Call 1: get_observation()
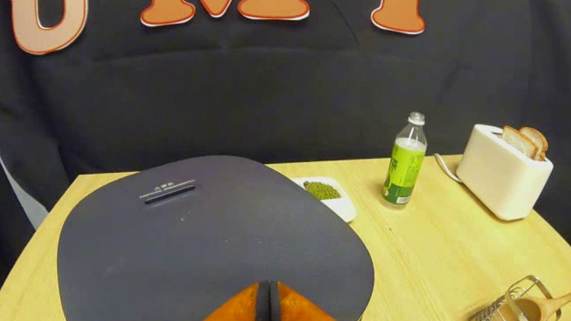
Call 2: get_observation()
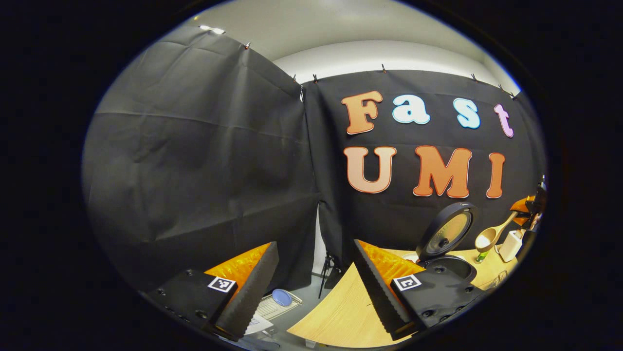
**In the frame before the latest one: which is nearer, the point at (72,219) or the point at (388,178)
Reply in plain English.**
That would be the point at (72,219).

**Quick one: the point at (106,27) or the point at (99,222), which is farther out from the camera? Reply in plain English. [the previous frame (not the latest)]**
The point at (106,27).

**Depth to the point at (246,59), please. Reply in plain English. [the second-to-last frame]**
I'd estimate 58.1 cm.

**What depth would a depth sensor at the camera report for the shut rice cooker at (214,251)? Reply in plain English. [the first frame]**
17.7 cm, roughly.

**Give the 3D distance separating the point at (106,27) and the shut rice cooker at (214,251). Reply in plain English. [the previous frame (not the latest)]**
Straight line: 63.7 cm.

